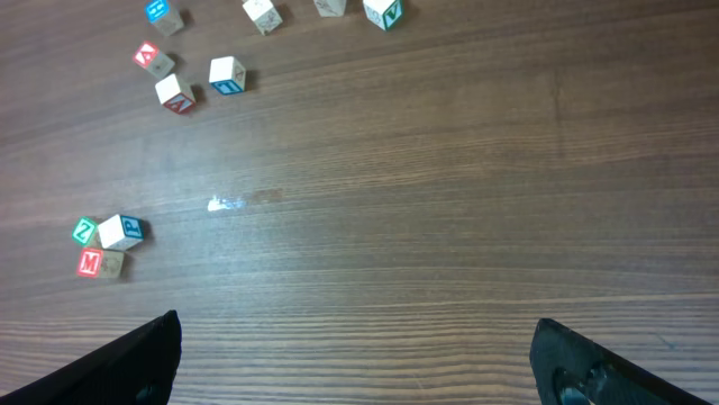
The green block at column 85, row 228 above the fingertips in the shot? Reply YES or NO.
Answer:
YES
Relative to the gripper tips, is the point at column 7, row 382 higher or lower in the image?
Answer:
lower
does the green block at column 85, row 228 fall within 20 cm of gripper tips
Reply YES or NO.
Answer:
NO
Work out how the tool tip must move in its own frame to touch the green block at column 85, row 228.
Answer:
left by 31.4 cm; down by 13.0 cm; forward by 29.2 cm
